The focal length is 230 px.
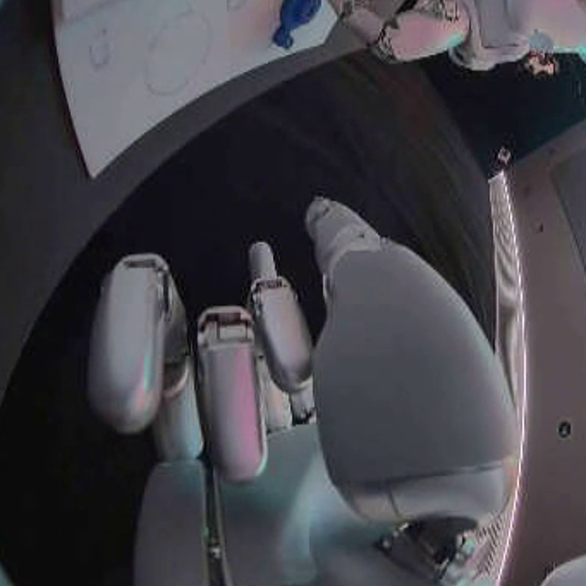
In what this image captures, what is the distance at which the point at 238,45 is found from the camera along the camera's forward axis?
0.182 m

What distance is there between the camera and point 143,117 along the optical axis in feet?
0.512

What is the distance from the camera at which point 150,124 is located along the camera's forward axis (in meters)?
0.169

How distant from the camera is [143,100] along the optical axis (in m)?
0.143

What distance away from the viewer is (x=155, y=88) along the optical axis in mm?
144

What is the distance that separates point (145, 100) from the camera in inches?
5.68

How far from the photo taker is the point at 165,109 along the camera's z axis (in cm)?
17.3
